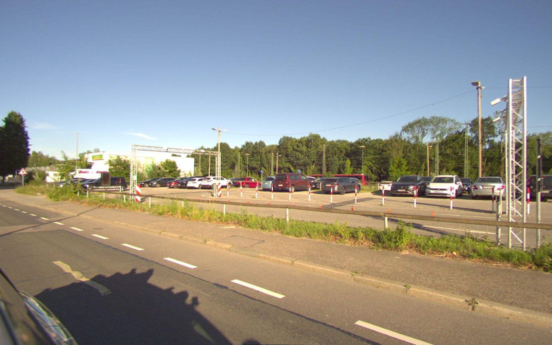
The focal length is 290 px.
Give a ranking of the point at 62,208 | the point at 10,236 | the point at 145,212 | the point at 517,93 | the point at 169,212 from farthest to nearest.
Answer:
the point at 62,208 → the point at 145,212 → the point at 169,212 → the point at 10,236 → the point at 517,93

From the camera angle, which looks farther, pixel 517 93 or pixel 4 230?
pixel 4 230

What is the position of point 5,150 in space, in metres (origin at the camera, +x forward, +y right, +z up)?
(55.74, -51.65, 4.04)

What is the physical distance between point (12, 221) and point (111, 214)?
11.4 feet

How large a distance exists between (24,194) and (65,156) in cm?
1231

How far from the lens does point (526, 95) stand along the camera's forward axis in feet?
21.0

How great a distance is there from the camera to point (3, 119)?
56129 millimetres

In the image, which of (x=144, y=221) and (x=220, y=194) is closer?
(x=144, y=221)

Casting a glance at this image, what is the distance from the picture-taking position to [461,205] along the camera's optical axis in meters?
14.4

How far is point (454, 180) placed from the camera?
64.0 feet

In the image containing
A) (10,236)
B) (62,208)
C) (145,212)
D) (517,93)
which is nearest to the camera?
(517,93)

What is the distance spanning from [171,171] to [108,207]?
145 feet

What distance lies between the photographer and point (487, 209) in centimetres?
1282

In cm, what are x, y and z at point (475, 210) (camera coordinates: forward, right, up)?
(1251, 888, -165)

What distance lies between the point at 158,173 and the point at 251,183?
26.0 meters

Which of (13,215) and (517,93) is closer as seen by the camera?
(517,93)

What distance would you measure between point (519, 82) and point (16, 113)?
3030 inches

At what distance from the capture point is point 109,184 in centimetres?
2781

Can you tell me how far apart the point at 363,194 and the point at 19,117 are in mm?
69460

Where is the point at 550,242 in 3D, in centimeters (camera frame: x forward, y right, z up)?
(657, 639, -159)

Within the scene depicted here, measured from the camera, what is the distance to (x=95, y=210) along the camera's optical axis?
51.2 ft

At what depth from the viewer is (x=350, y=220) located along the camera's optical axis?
9777 millimetres

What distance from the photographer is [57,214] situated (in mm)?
14260
